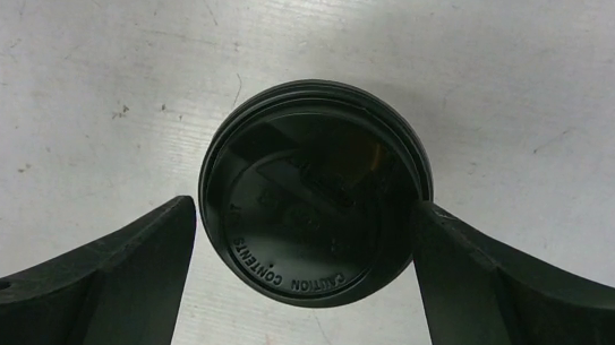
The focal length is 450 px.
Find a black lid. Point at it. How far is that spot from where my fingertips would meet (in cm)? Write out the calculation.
Where the fingertips would meet: pixel (300, 208), depth ≈ 14.9 cm
Black lid: pixel (315, 173), depth ≈ 15.1 cm
Forward = object depth - fingertip depth = 15.1 - 14.9 = 0.2 cm
Right of the fingertips ≈ 0.5 cm
Down from the fingertips ≈ -1.2 cm
Straight-line distance = √(forward² + right² + down²) = √(0.2² + 0.5² + (-1.2)²) = 1.3 cm
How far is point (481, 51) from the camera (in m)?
0.23
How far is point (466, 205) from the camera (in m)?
0.26
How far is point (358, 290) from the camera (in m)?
0.16
